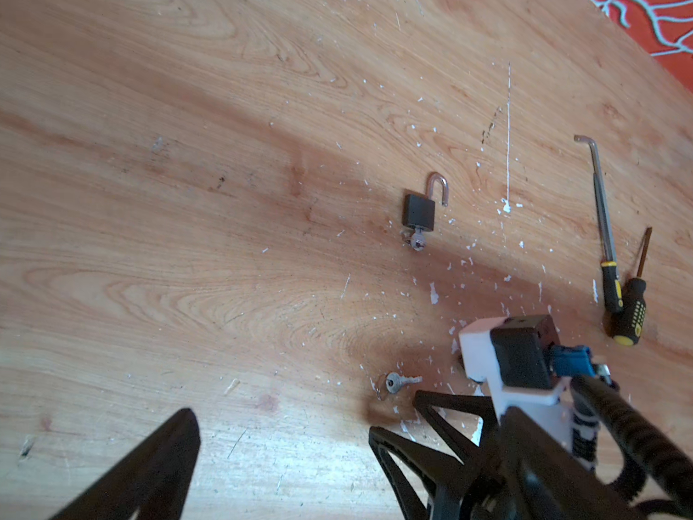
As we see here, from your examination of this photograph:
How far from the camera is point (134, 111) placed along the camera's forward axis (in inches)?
8.64

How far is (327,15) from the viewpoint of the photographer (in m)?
0.284

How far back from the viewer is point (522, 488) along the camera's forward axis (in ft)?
0.282

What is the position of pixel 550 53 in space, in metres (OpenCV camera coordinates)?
(0.276, -0.262, 0.408)

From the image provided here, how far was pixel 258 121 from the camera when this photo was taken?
25.3cm

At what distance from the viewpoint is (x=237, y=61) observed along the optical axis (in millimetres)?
250

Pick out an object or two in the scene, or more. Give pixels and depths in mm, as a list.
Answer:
- padlock (420, 211): 296 mm
- key (416, 240): 296 mm
- wooden table (136, 173): 218 mm
- screwdriver (629, 312): 393 mm

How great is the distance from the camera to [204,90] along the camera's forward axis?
0.238 metres

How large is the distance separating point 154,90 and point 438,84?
271 millimetres

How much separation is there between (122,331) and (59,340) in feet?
0.108

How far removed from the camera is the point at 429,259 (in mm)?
308

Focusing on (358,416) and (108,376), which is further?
(358,416)

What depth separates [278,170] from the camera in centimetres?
25.7

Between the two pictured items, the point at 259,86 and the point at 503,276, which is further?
the point at 503,276

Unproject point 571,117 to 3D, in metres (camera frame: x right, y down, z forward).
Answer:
(0.308, -0.183, 0.415)

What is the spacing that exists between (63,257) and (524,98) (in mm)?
483

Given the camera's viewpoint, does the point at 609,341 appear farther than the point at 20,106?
Yes

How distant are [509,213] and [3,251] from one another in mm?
433
